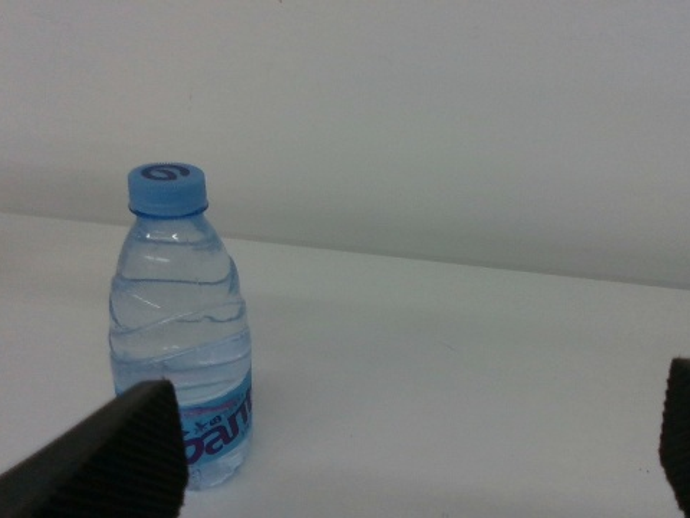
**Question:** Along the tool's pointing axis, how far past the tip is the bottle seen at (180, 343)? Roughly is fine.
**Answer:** About 16 centimetres

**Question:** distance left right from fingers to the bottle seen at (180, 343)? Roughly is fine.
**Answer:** Left by 10 centimetres

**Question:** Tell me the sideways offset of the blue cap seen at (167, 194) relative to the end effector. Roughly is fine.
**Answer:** Left by 10 centimetres

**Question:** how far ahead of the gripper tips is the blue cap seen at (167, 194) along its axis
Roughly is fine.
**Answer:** About 16 centimetres

